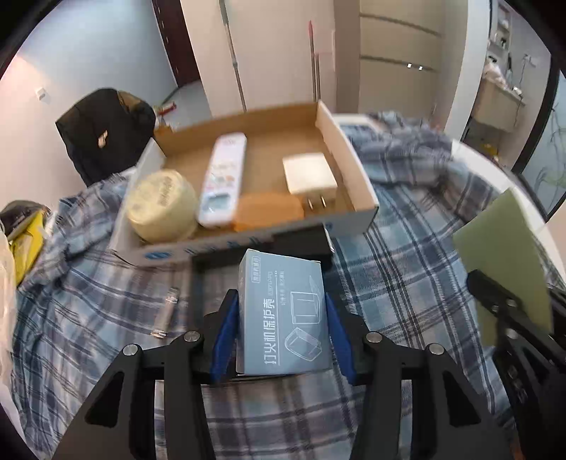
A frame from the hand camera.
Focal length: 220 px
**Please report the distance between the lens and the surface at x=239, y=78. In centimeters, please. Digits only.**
115.9

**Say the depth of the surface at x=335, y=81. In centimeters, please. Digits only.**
121.6

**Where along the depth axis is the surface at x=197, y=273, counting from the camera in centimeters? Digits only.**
16.8

